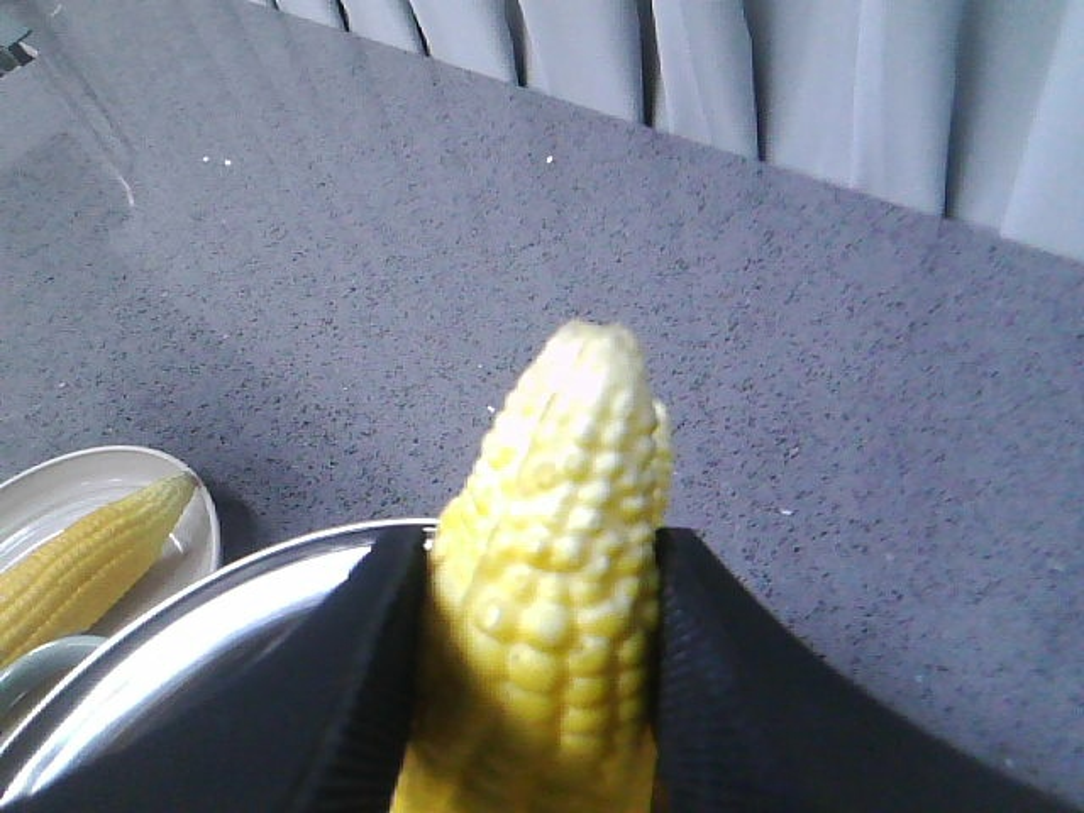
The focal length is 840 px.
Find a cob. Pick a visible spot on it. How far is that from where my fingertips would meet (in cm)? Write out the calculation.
Where the fingertips would meet: at (542, 589), depth ≈ 12.0 cm
Cob: at (544, 576), depth ≈ 10.1 cm
Forward = object depth − fingertip depth = 10.1 − 12.0 = -1.9 cm
Right of the fingertips ≈ 0.0 cm
Down from the fingertips ≈ -0.6 cm
Total distance = √(forward² + right² + down²) = √((-1.9)² + 0.0² + (-0.6)²) = 2.0 cm
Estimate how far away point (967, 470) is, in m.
0.357
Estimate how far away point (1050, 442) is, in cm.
35.6
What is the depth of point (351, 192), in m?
0.613
